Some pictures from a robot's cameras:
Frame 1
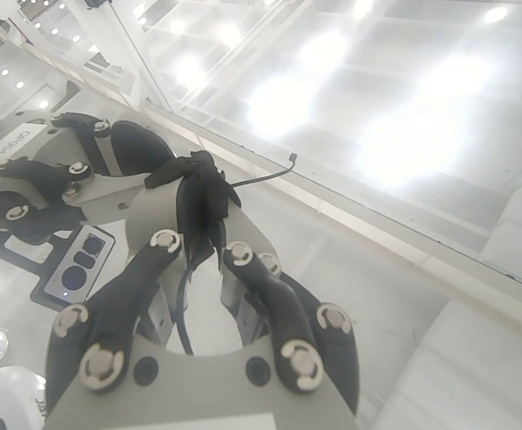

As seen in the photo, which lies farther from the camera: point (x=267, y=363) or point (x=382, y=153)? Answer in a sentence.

Of point (x=267, y=363) and point (x=382, y=153), the one sitting further away is point (x=382, y=153).

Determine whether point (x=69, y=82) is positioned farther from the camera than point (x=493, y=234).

yes

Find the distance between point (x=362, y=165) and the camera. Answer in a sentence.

From the viewpoint of this photo, point (x=362, y=165) is 4.1 metres away.

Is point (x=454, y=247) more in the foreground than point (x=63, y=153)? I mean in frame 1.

no

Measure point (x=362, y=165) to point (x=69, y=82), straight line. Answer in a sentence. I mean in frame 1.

The distance of point (x=362, y=165) from point (x=69, y=82) is about 6.5 metres.

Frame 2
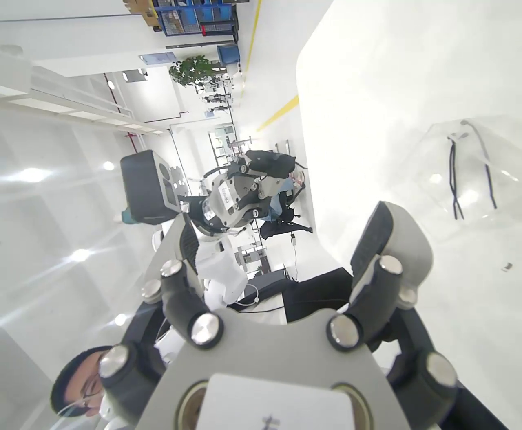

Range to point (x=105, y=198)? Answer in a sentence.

Point (x=105, y=198) sits 4.8 metres from the camera.

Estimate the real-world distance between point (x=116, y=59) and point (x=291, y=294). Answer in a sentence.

The direct distance between point (x=116, y=59) and point (x=291, y=294) works out to 6.0 metres.

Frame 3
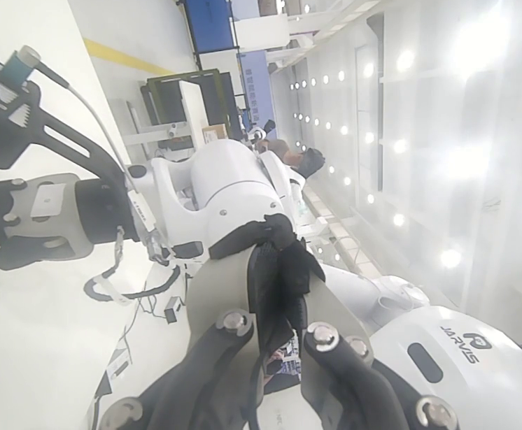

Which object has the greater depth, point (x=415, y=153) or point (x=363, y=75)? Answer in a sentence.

Between point (x=415, y=153) and point (x=363, y=75), the one lying at greater depth is point (x=363, y=75).

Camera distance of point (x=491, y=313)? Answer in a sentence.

Relative to the camera, point (x=491, y=313) sits at a depth of 4.2 metres.

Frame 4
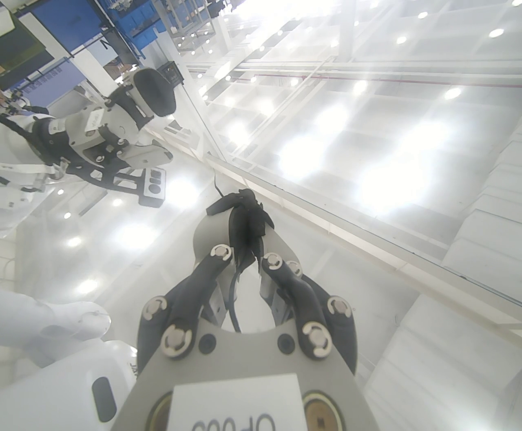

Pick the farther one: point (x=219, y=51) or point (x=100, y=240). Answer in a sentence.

Ranking point (x=219, y=51) and point (x=100, y=240) by depth, the farther comes out as point (x=219, y=51).

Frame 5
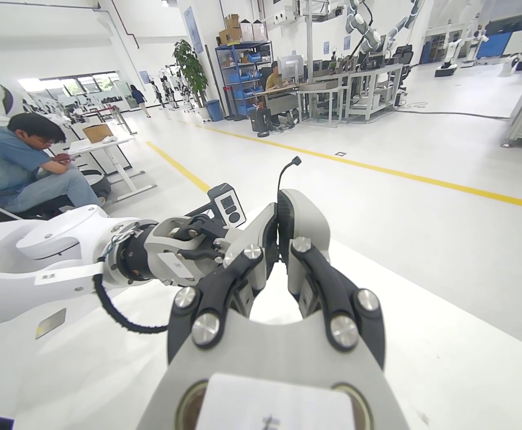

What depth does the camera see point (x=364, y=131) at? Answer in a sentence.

In camera coordinates, point (x=364, y=131) has a depth of 3.0 metres.

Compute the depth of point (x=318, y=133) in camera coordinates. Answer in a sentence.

Along the camera's viewing axis, point (x=318, y=133) is 3.3 metres out.

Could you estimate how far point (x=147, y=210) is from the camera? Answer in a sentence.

From where the picture was taken, point (x=147, y=210) is about 2.0 metres away.

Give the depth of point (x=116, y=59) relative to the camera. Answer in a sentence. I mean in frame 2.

From where the picture was taken, point (x=116, y=59) is about 4.0 metres away.

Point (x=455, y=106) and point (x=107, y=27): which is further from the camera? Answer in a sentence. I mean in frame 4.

Checking point (x=455, y=106) against point (x=107, y=27), the farther from the camera turns out to be point (x=107, y=27).

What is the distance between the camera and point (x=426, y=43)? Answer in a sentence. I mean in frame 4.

The distance from the camera to point (x=426, y=43) is 3.6 metres.

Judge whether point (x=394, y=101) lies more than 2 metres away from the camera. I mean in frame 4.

yes

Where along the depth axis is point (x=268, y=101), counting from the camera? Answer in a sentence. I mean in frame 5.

The depth at point (x=268, y=101) is 3.7 metres.

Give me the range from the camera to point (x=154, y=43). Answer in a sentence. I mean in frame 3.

Point (x=154, y=43) lies at roughly 4.0 metres from the camera.

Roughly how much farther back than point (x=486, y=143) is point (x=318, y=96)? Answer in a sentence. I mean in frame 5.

The distance from the camera to point (x=318, y=96) exceeds that to point (x=486, y=143) by 1.8 metres.

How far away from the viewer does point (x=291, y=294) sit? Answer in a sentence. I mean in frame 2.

The depth at point (x=291, y=294) is 0.8 metres.

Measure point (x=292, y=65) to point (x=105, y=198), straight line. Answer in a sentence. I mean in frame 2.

The actual distance between point (x=292, y=65) and point (x=105, y=198) is close to 5.7 metres.

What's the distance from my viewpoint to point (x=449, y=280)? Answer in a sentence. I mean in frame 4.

Judging by eye, point (x=449, y=280) is 2.8 metres from the camera.

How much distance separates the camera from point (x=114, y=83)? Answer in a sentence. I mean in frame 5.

Point (x=114, y=83) sits 5.2 metres from the camera.

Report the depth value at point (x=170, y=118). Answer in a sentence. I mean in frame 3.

The distance between the camera and point (x=170, y=118) comes out to 3.2 metres.

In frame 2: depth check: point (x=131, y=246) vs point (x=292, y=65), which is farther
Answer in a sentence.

Of point (x=131, y=246) and point (x=292, y=65), the more distant from the viewpoint is point (x=131, y=246).

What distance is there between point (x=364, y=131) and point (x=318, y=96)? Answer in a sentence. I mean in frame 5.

Going straight from point (x=364, y=131) to point (x=318, y=96) covers 1.5 metres.

